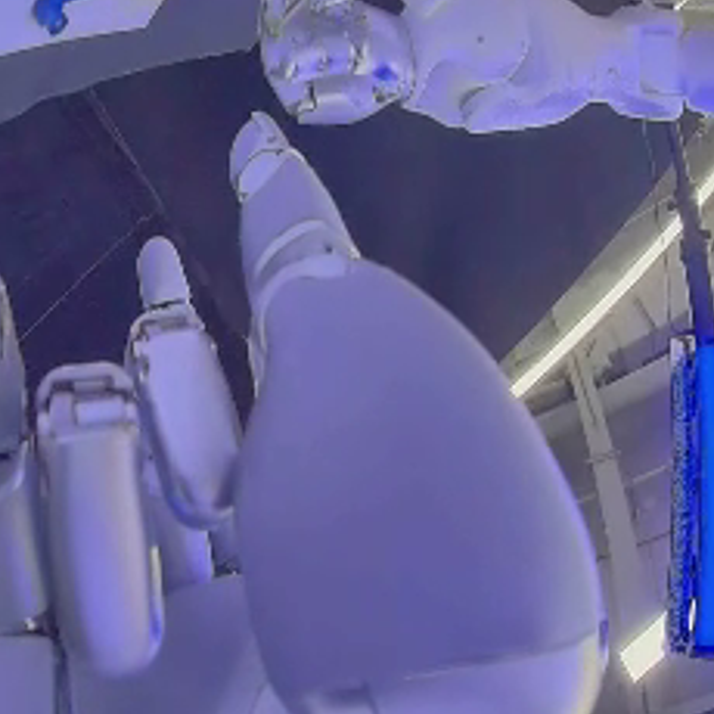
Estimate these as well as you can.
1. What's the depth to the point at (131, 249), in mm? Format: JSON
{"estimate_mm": 786}
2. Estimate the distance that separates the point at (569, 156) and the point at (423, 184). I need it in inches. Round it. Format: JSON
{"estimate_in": 20}
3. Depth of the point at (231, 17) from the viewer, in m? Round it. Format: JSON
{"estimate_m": 0.51}
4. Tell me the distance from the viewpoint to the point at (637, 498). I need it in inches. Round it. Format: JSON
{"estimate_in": 99}
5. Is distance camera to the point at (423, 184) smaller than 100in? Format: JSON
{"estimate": true}
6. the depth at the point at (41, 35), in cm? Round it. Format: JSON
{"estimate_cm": 21}
